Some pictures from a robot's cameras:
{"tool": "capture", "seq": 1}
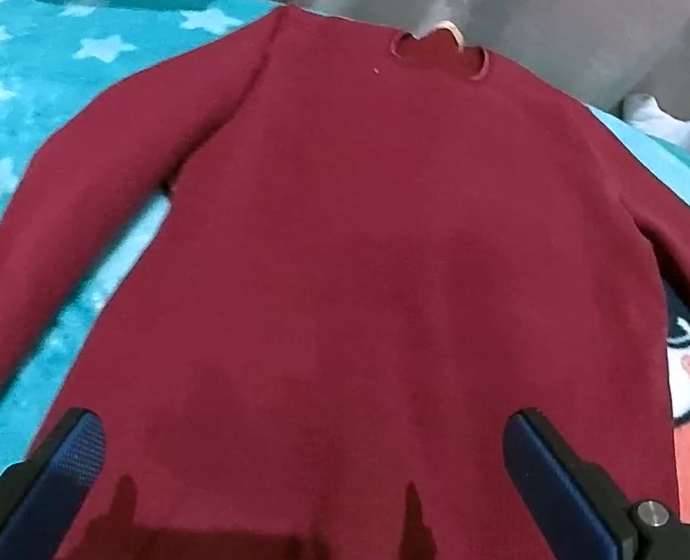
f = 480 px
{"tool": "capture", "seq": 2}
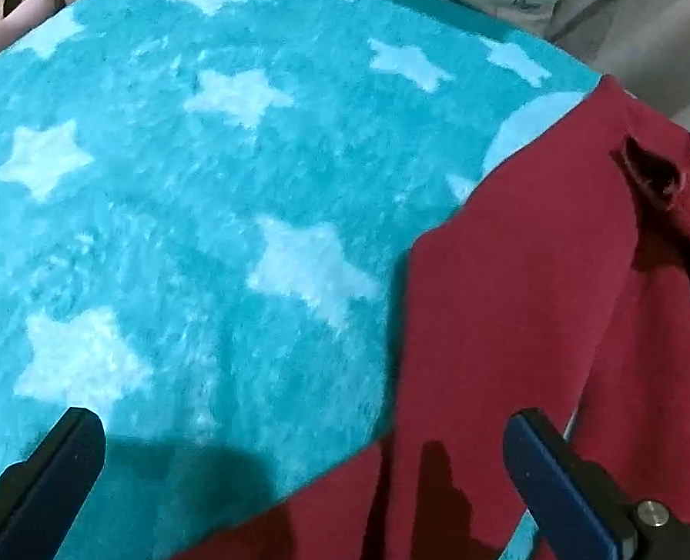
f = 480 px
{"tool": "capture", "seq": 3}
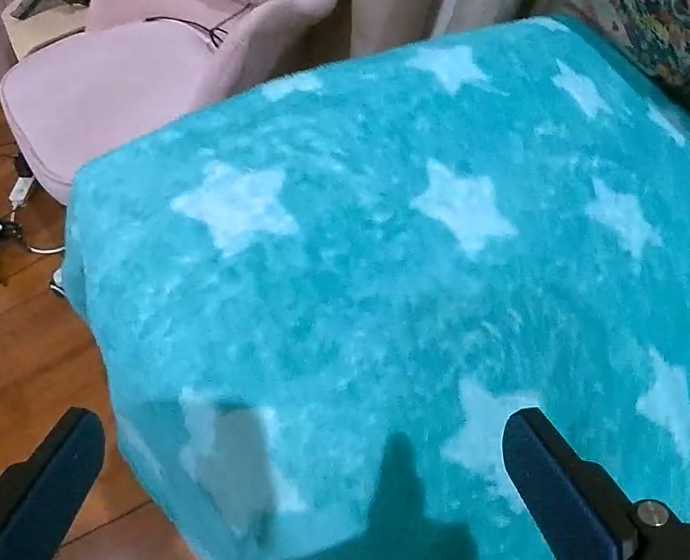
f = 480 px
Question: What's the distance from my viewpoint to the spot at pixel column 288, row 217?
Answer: About 0.200 m.

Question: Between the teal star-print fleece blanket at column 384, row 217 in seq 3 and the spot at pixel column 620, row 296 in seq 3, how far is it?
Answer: About 0.129 m.

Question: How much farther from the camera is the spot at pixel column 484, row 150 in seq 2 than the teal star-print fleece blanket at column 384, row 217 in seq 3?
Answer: 0.038 m.

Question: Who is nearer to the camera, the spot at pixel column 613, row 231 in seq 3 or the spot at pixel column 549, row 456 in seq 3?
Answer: The spot at pixel column 549, row 456 in seq 3.

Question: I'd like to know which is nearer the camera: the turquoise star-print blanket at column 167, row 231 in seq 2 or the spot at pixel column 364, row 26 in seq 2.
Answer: The turquoise star-print blanket at column 167, row 231 in seq 2.

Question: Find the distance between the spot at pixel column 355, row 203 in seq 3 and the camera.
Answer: About 0.212 m.

